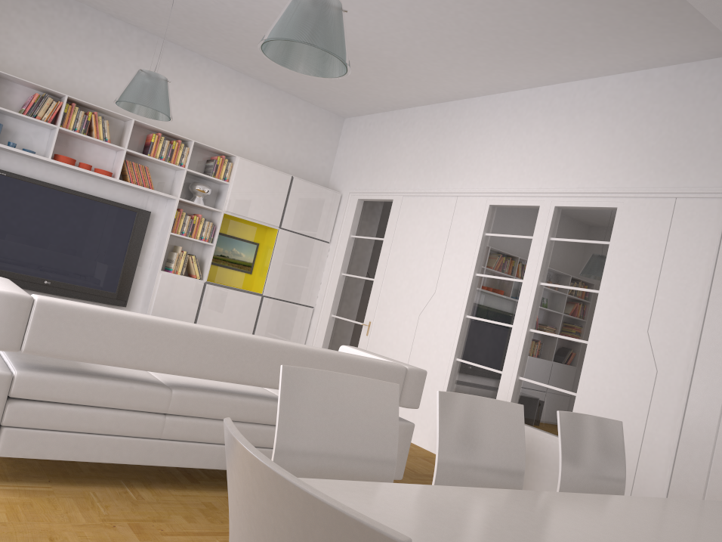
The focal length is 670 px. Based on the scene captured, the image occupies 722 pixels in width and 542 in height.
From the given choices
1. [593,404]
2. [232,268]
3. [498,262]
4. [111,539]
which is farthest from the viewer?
[232,268]

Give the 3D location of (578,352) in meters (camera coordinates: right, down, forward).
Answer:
(1.70, 0.64, 5.28)

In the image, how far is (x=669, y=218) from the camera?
16.0 ft

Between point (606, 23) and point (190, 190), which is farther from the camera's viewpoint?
point (190, 190)

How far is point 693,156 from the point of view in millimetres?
4836

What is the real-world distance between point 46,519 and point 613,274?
413cm

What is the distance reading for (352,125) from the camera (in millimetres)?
8604

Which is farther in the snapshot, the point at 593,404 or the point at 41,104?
the point at 41,104

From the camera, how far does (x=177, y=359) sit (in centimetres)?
340

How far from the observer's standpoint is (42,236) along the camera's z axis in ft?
21.9

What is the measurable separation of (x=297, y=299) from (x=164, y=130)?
2.53 metres

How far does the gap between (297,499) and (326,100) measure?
7.74 meters

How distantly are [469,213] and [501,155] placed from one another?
2.07 ft

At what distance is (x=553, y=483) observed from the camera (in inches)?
203

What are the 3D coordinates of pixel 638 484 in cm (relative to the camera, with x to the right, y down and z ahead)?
(190, 146, 463)

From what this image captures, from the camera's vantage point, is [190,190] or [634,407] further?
[190,190]

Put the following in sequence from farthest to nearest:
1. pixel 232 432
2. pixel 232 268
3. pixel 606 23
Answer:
pixel 232 268
pixel 606 23
pixel 232 432

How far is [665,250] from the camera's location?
485 cm

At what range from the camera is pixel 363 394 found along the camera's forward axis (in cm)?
223

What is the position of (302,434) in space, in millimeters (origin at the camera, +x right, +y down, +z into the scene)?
(-179, 497, 2044)

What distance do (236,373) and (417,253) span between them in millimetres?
3720

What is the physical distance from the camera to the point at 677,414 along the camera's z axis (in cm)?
452

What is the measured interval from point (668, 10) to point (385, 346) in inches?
160
